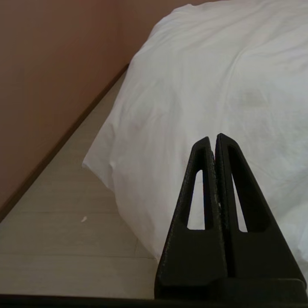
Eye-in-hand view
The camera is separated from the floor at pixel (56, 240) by 1084 mm.
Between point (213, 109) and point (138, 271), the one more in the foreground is point (213, 109).
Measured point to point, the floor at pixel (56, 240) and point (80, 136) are 715 mm apart.
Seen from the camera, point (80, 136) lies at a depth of 1660 mm.
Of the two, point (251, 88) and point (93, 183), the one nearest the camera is point (251, 88).
